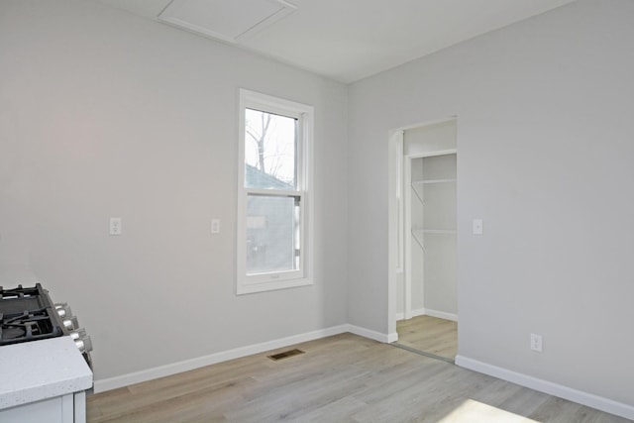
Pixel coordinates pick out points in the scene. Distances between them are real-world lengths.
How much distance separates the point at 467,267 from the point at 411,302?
1827 millimetres

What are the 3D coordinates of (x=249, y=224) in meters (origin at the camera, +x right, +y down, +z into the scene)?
(-0.61, 0.12, 3.61)

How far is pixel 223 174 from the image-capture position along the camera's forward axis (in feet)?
11.0

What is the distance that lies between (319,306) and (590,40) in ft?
10.2

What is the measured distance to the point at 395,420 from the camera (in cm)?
236

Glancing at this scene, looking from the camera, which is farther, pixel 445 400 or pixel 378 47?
pixel 378 47

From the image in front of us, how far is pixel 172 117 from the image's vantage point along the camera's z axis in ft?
10.1

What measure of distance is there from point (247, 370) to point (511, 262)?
2187 millimetres

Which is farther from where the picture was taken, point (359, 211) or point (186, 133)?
point (359, 211)

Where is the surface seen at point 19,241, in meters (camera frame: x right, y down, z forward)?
(-1.83, 0.18, 2.46)

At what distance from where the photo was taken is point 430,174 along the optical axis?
16.8 feet

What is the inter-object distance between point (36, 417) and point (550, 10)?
3.48m

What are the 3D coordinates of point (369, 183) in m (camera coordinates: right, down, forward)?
(0.55, -0.29, 4.12)

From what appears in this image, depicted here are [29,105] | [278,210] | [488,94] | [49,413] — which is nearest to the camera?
[49,413]

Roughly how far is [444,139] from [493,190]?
4.62 ft

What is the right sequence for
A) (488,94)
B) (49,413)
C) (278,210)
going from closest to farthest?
1. (49,413)
2. (488,94)
3. (278,210)

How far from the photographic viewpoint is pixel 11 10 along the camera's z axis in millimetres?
2445

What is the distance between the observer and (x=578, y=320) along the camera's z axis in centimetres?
263

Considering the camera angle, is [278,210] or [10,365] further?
[278,210]

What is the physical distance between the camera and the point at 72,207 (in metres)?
2.64

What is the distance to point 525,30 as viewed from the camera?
292 cm

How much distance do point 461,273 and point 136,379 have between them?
2611 millimetres

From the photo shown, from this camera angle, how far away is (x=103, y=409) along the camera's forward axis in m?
2.47
